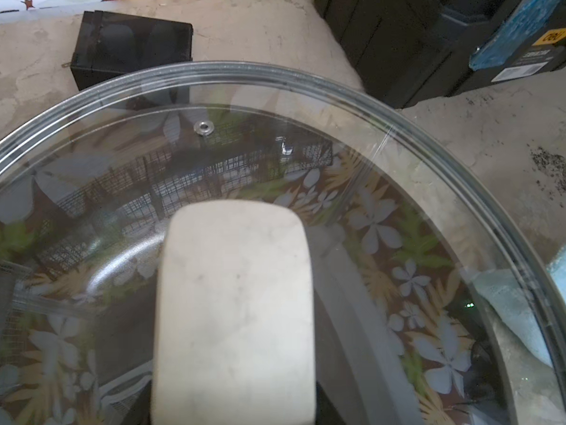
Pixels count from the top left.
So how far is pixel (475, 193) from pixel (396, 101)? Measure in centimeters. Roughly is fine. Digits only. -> 22
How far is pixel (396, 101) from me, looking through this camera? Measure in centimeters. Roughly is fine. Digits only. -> 37
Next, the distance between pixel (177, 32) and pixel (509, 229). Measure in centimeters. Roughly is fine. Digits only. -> 29
